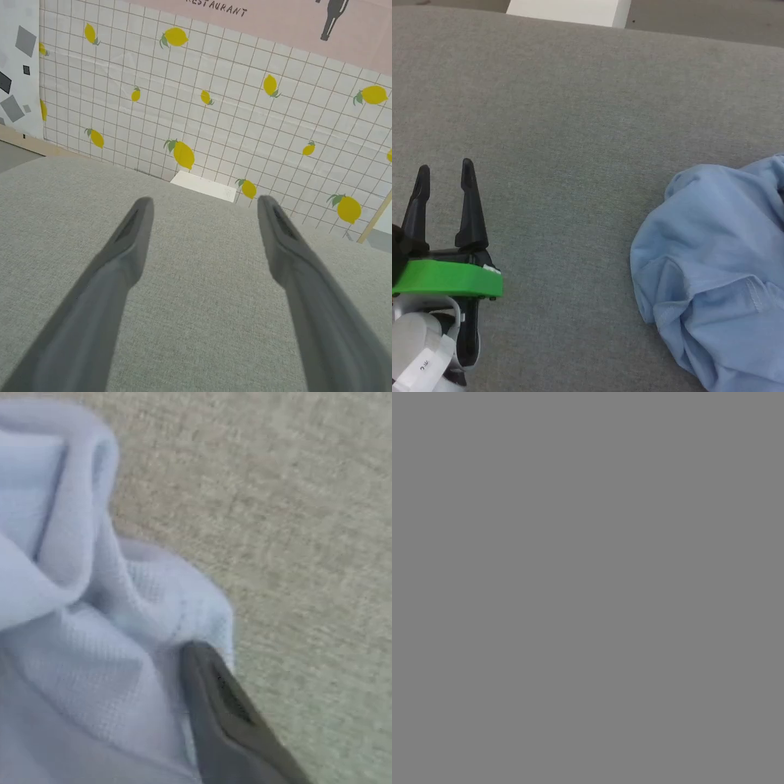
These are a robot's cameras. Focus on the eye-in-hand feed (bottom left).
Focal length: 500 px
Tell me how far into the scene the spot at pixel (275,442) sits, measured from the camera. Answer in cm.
Approx. 10.3 centimeters
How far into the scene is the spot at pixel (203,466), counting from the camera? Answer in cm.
Approx. 9.9 centimeters
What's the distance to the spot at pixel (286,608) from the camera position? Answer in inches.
Approx. 4.0 inches
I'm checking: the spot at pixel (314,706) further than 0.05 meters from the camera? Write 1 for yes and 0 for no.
1
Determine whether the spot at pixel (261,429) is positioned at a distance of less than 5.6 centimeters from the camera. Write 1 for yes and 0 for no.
0
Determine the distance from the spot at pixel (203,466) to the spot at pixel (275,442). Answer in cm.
Approx. 1.5 centimeters
